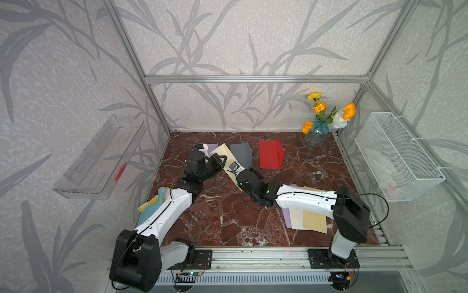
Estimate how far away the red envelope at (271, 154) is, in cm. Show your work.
Edge pixels: (259, 155), (283, 154)
Actual size: about 14.7 cm
Apparent size = sqrt((283 - 259)^2 + (155 - 154)^2) = 24 px
Focal length: about 180 px
Distance = focal length * actual size / apparent size = 180 * 14.7 / 24 = 110.2 cm
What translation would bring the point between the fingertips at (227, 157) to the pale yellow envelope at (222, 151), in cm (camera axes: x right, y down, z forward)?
-2.6, -3.0, 2.0
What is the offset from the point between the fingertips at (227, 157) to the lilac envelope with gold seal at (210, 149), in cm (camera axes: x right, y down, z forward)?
-7.1, -3.8, -3.4
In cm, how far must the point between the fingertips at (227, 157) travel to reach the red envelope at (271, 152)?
38.8
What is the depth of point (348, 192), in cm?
48.1
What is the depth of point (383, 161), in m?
0.80
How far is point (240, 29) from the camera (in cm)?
80.4
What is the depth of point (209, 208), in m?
0.89
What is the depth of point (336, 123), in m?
0.84
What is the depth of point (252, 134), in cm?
122.0
